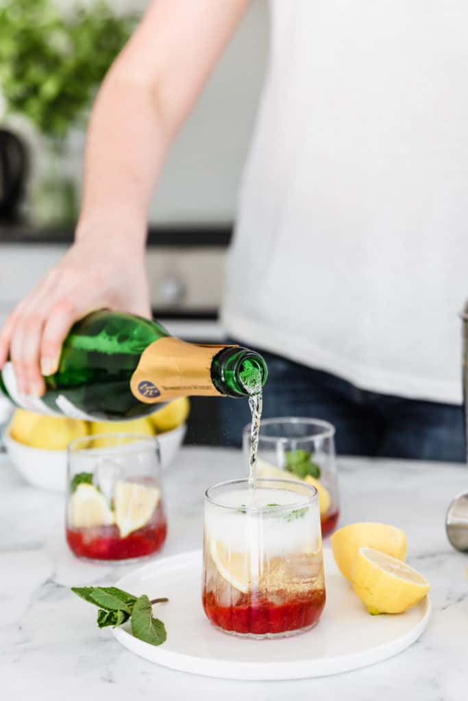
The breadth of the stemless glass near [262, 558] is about 3.2 inches.
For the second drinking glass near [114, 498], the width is 3.0 inches.
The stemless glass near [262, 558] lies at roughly 39.6 inches from the camera.
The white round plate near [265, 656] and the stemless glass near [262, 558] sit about 2.6 inches from each other.
